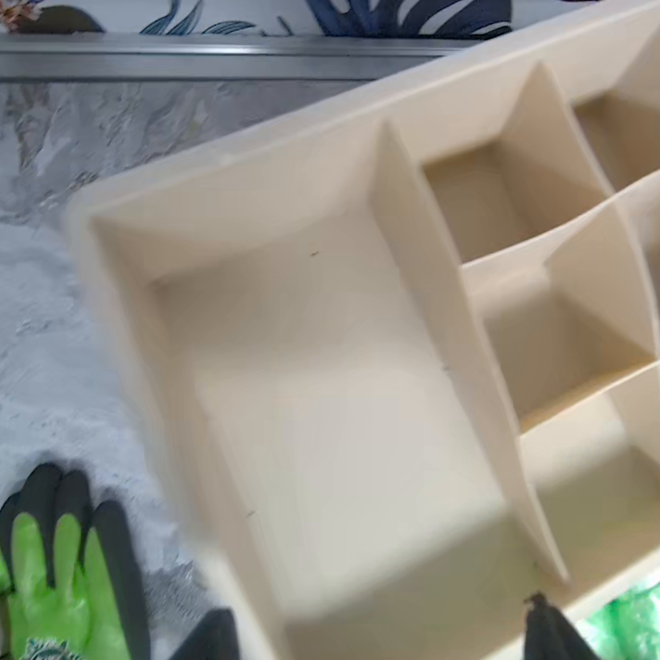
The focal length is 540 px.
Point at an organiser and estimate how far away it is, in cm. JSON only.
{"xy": [336, 397], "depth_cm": 18.5}
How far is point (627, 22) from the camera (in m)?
0.18
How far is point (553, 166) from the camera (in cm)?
18.5
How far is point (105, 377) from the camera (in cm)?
39.7
